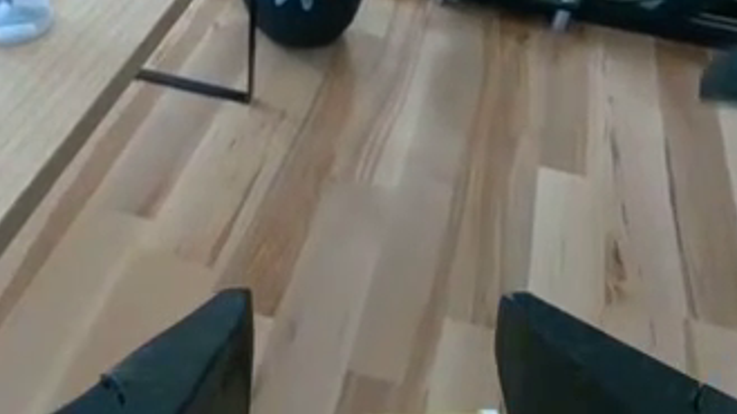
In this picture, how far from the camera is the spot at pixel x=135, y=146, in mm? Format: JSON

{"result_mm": 476}

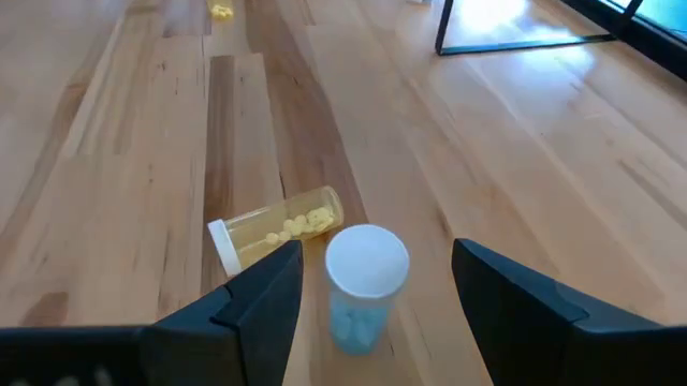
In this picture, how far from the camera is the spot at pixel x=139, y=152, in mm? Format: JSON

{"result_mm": 214}

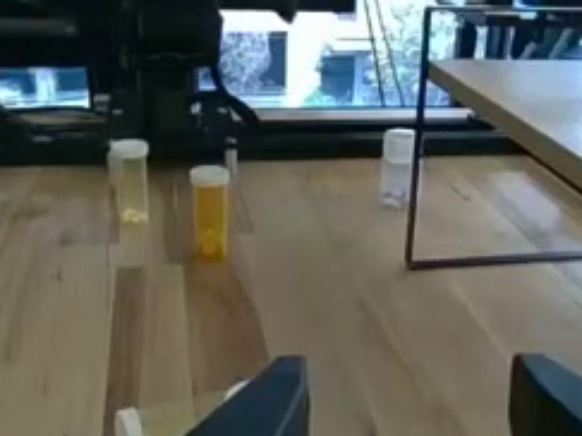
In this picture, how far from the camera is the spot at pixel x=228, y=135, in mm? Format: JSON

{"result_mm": 744}

